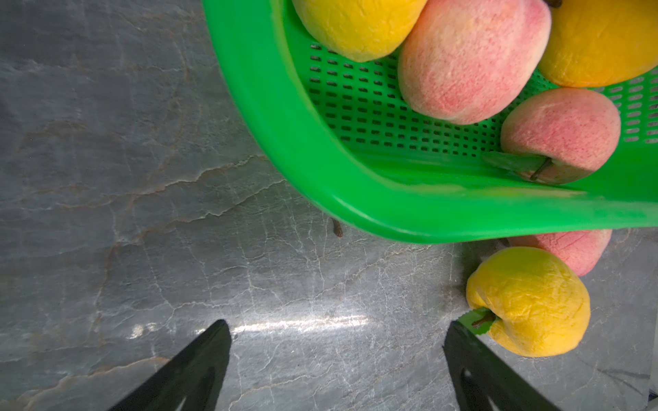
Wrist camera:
Question: Someone ordered these by distance from the lens, farthest first: the small brown stem at column 549, row 161, then the pink-red toy peach at column 474, row 46. Is that correct or wrong?
Answer: correct

Question: Would an on-camera flash light the small brown stem at column 549, row 161 less strongly than the pink-red toy peach at column 474, row 46?
Answer: yes

Question: Stitching this image onto the right end of a panorama, would the pink-red toy peach at column 474, row 46 sit nearer the stitch line than the far edge?
Answer: no

Question: Would you need to add to the pink-red toy peach at column 474, row 46's x-coordinate to reach the centre's x?
Answer: no

Question: With 12 o'clock as straight ahead, which is closer to the direction of the small brown stem at column 549, row 161 for a viewer in front of the camera looking back at it: 3 o'clock or 9 o'clock?
Answer: 9 o'clock

